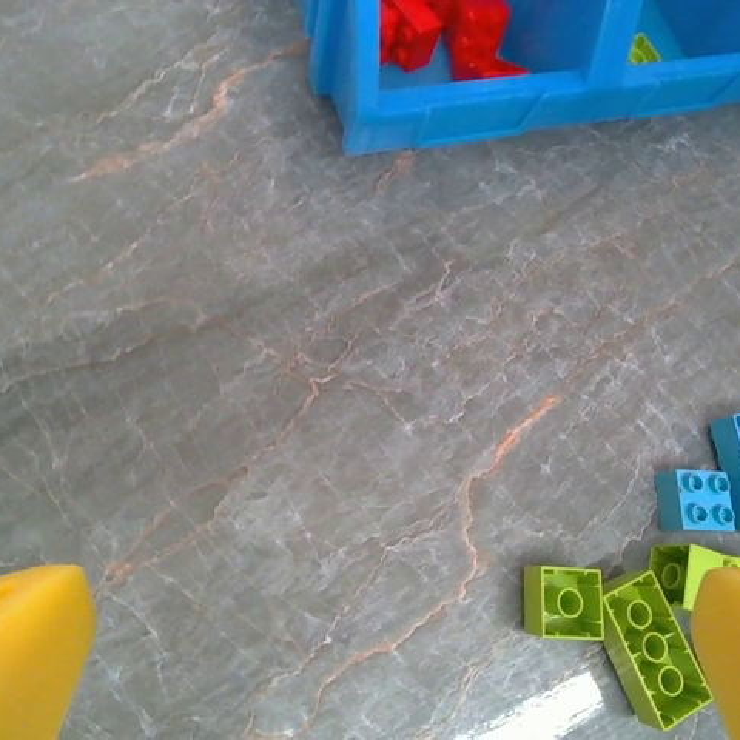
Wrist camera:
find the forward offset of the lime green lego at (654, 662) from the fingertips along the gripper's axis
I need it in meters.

0.129 m

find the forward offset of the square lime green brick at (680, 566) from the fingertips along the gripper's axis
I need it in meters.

0.162 m

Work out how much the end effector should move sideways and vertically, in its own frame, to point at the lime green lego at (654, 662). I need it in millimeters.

right by 125 mm / down by 176 mm

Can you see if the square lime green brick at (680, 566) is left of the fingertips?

nope

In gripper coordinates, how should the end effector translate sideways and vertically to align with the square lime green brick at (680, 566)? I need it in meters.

right by 0.145 m / down by 0.148 m

